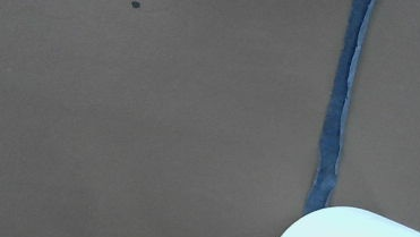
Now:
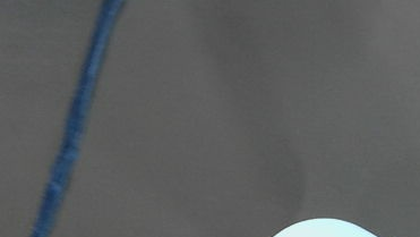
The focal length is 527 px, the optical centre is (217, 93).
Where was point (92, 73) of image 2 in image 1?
[347, 81]
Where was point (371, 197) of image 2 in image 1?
out of view
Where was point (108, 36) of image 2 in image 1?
[364, 35]
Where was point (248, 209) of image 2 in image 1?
out of view
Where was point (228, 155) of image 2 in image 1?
out of view
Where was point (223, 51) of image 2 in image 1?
out of view
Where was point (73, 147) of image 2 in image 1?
[328, 175]
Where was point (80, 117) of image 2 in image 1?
[336, 136]
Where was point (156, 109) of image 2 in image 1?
out of view
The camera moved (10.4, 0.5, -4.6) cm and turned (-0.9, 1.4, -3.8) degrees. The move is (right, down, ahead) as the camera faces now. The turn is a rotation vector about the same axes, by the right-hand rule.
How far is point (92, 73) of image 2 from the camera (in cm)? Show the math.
In image 1: (347, 81)
Lens distortion: small
Corrected for the turn = (347, 81) rotated by (0.9, -1.4, 3.8) degrees = (334, 81)
Shift in x = 334 − 92 = 242 px
Pixels from centre = 334 − 217 = 117 px
Depth = (focal length × move right − pixels from centre × move ahead) ÷ shift = (527 × 10.4 − 117 × (-4.6)) ÷ 242 = (5480.8 − (-538.2)) ÷ 242 = 6019 ÷ 242 = 24.9 cm
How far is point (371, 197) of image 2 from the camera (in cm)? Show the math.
In image 1: out of view, so can't triangulate
Depth ≈ 25.4 cm
